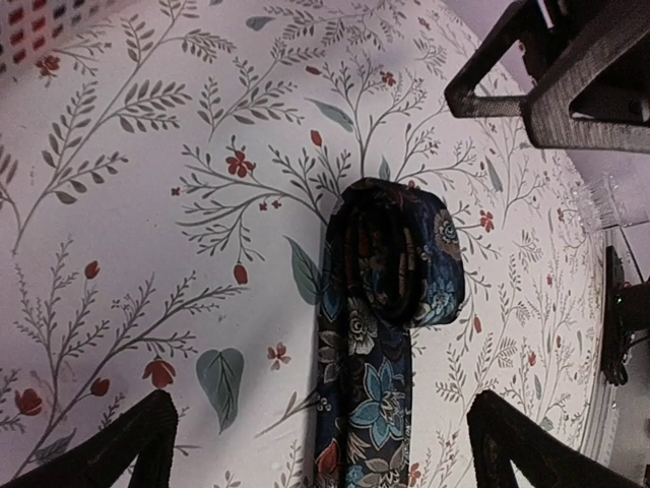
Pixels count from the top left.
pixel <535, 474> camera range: 2.2 inches
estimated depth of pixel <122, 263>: 4.7 inches
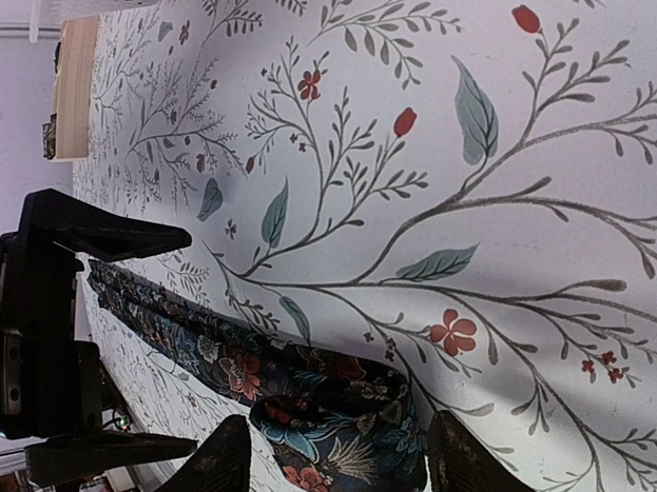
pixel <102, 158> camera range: 15.4 inches
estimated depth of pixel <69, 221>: 5.4 inches
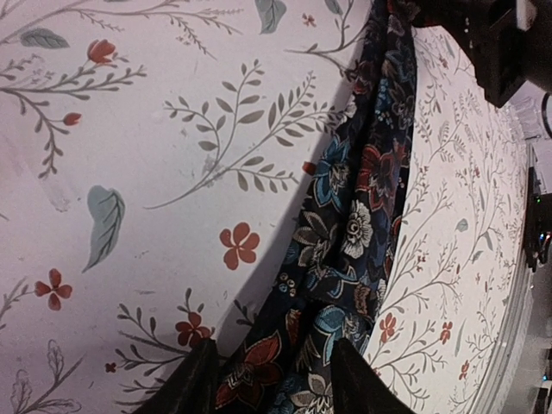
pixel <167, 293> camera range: 3.6 inches
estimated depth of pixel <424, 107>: 7.7 inches
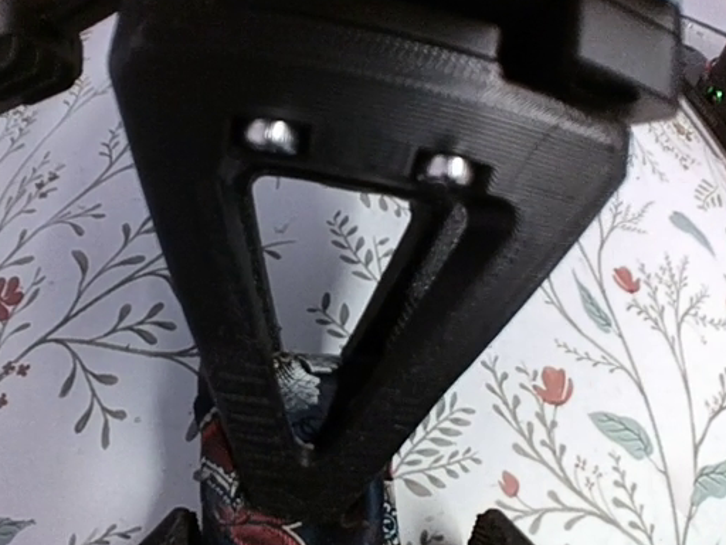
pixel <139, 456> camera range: 4.0 inches
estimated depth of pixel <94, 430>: 4.0 inches
